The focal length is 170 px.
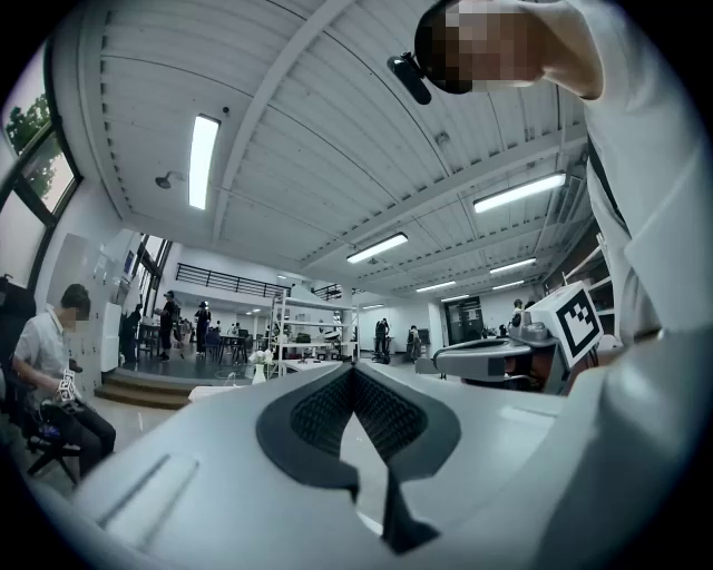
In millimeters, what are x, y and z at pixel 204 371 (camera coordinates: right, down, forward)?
(-3045, 1893, 2574)

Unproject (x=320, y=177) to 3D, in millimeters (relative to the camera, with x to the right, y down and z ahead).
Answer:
(-358, -1222, 1781)

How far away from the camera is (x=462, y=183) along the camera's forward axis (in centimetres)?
159.1

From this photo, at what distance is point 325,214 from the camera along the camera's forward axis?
7.991 feet

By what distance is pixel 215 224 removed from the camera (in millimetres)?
2127

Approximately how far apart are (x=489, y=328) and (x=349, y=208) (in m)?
4.969

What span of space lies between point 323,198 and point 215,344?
427.9cm

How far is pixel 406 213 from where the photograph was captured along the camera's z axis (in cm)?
216.2

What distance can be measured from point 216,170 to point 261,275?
11.725 feet

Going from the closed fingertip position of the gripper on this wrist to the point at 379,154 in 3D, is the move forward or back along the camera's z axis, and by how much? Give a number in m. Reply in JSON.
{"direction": "forward", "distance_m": 1.394}

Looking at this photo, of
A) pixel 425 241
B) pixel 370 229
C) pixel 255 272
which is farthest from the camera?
pixel 255 272

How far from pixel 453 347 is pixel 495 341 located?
5.7cm

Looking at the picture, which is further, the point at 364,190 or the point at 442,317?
the point at 442,317

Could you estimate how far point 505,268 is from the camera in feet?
11.197

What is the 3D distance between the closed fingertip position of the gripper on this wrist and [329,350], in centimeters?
368.1

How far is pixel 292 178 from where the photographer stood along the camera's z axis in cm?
176.4

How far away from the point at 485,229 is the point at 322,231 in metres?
3.101

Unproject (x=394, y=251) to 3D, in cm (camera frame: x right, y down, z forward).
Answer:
(95.6, -64.6, 352.0)

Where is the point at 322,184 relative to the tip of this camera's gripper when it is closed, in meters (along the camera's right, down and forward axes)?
(-0.354, -1.247, 1.775)

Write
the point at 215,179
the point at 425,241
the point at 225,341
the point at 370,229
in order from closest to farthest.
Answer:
the point at 215,179, the point at 370,229, the point at 425,241, the point at 225,341

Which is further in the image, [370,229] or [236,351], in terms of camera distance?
[236,351]

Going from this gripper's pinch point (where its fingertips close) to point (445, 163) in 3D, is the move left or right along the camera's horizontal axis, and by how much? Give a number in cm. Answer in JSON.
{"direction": "right", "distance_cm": 106.2}

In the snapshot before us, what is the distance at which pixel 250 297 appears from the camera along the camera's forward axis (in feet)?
14.510

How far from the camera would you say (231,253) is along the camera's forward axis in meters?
2.857

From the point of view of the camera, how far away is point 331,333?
356.4cm

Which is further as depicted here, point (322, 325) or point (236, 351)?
point (236, 351)

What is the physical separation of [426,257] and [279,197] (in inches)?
130.24
